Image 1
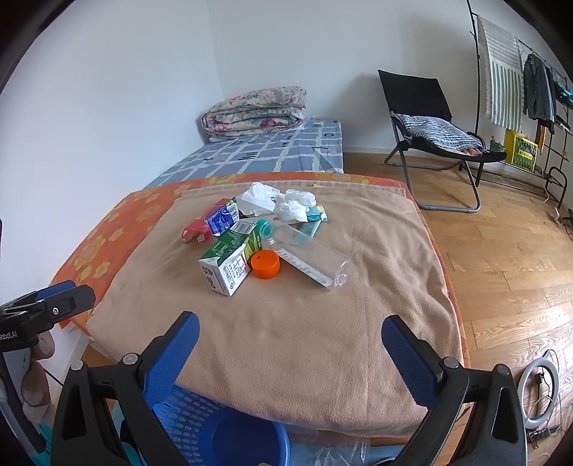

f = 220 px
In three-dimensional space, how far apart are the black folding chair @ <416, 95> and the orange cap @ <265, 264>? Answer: 1691 mm
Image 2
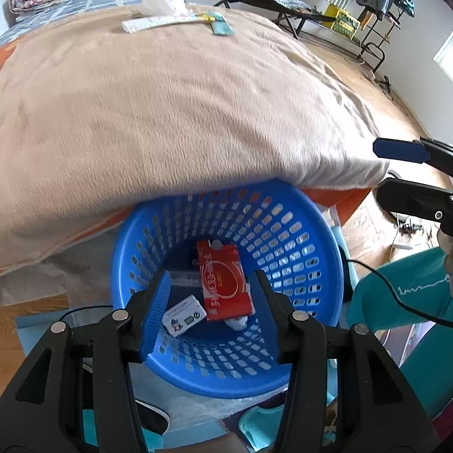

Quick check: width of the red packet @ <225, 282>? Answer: 76 mm
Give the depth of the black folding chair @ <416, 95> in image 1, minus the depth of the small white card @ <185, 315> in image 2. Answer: 811 mm
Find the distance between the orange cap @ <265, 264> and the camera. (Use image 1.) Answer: 347 mm
